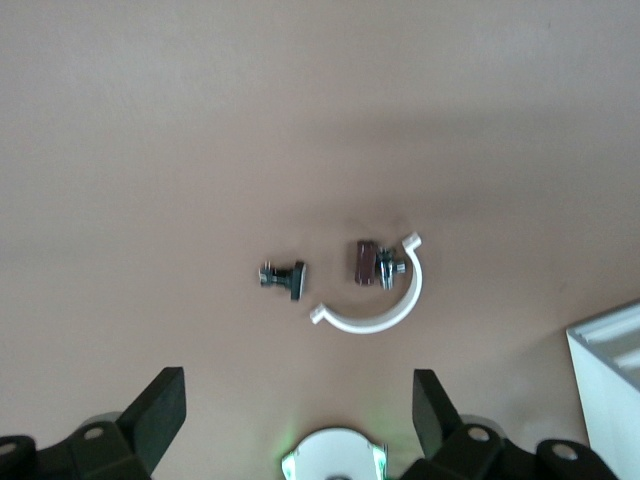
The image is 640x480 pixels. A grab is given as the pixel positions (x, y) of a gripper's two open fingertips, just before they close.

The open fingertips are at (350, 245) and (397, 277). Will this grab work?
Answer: Yes

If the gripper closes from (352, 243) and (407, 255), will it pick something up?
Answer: No

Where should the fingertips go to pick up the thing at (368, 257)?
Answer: [[357, 286], [389, 242]]

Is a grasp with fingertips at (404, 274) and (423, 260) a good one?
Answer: Yes

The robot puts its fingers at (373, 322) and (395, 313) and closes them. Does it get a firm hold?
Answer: No

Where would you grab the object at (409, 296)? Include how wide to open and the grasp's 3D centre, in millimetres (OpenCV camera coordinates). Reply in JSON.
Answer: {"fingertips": [[395, 283], [424, 300]], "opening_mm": 58, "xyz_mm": [132, 73, 589]}

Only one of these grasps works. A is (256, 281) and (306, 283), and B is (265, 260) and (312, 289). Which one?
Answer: A

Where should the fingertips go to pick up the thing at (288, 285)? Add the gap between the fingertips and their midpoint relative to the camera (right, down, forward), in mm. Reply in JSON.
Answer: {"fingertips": [[279, 256], [284, 296]], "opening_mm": 64, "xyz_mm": [-59, 47, 560]}

